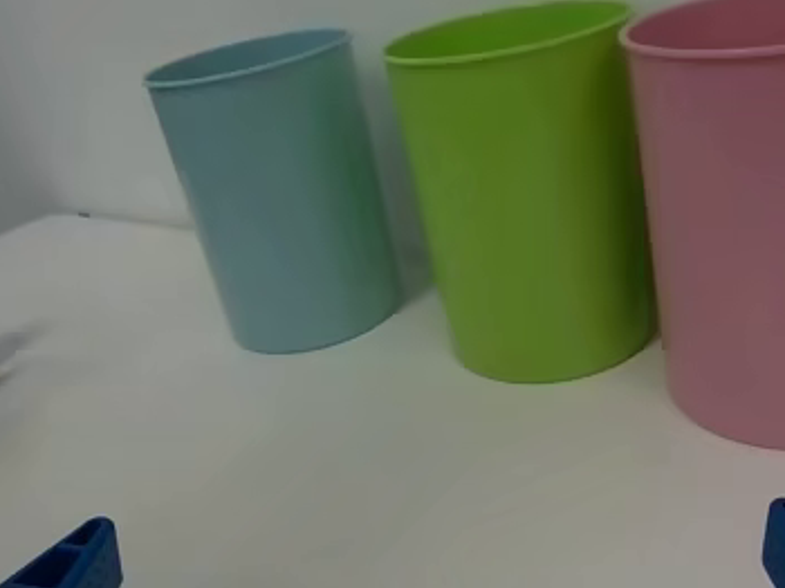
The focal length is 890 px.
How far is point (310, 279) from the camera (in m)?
0.66
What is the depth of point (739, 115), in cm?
38.4
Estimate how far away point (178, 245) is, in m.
0.95
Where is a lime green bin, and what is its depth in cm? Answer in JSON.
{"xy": [525, 171], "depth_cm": 49.9}
